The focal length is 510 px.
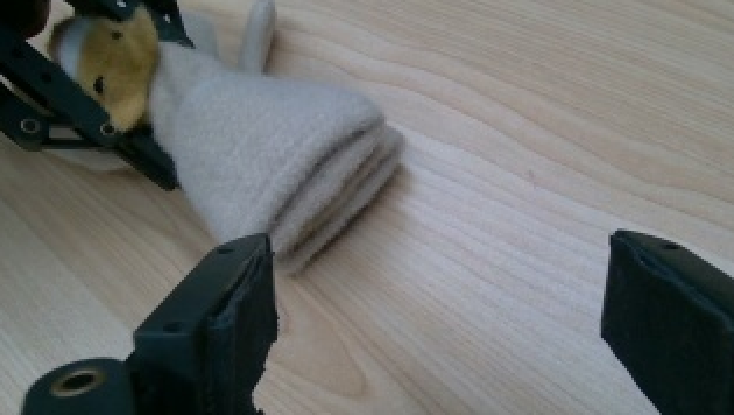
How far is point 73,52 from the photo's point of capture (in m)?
0.181

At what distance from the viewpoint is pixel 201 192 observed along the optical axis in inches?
6.94

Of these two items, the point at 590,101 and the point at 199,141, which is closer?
the point at 199,141

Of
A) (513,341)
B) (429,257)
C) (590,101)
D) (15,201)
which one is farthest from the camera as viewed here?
(15,201)

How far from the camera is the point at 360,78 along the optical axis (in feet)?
0.797

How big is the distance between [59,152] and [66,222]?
3.5cm

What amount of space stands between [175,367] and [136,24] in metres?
0.155

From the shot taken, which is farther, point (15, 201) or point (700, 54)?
point (15, 201)

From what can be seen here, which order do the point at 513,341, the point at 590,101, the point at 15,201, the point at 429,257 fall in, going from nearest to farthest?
the point at 513,341
the point at 429,257
the point at 590,101
the point at 15,201

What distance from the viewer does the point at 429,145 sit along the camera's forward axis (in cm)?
21.4

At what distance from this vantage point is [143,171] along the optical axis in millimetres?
196

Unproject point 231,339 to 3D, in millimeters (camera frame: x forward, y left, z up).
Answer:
(73, 19, -19)

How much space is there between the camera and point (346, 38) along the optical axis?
0.260 m

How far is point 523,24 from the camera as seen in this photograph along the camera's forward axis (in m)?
0.243

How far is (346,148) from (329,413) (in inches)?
3.50

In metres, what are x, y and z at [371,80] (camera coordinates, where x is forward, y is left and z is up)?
(0.241, -0.003, 0.060)

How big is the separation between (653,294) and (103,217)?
8.55 inches

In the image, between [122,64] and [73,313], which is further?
[73,313]

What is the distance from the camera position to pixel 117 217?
224 mm

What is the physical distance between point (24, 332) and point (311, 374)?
0.119 metres

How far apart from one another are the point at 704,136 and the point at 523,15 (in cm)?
10.2

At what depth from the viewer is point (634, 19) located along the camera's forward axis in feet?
0.757

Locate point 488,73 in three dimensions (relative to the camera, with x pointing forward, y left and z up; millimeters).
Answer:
(230, -55, 61)
